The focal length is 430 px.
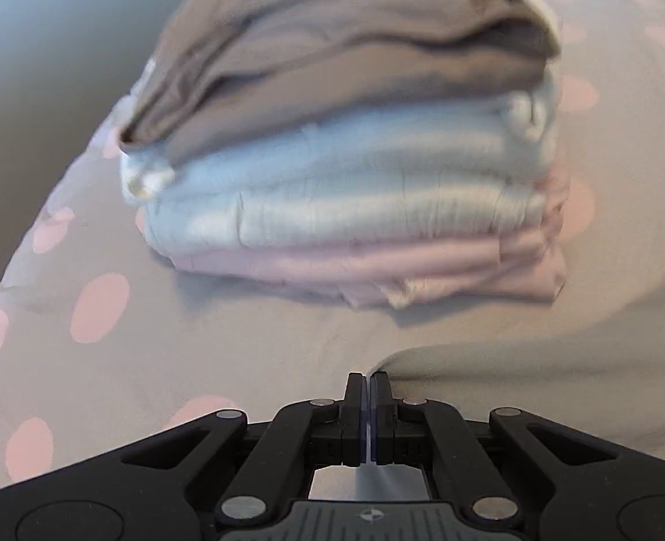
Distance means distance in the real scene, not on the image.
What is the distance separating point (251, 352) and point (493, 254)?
0.530 feet

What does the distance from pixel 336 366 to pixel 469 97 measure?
0.166 m

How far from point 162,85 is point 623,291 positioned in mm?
307

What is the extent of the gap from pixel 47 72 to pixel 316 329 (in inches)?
52.64

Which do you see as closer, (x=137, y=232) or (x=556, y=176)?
(x=556, y=176)

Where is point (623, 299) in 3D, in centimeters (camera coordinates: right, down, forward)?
(18.4, 1.8, 22.7)

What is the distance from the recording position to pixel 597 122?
0.310m

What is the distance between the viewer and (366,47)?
0.181 meters

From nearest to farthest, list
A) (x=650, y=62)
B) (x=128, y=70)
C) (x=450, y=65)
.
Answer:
(x=450, y=65)
(x=650, y=62)
(x=128, y=70)

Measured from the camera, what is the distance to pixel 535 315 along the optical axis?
0.238 meters

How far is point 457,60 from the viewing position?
6.64 inches

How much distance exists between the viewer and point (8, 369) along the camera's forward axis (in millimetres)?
325

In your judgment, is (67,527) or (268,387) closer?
(67,527)

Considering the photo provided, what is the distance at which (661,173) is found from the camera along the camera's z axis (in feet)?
0.881

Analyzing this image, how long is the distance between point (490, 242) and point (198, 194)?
17.2cm

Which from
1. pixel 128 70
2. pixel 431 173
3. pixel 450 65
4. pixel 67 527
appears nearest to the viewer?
pixel 67 527

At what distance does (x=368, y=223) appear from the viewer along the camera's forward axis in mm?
231

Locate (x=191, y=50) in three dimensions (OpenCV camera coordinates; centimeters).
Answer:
(-8.3, -12.5, 21.4)

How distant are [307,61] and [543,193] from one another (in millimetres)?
142

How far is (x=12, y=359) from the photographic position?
1.080 feet

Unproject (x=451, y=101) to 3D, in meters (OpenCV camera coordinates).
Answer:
(0.054, -0.078, 0.182)

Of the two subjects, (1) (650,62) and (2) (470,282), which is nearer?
(2) (470,282)

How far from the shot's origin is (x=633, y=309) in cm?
21.9
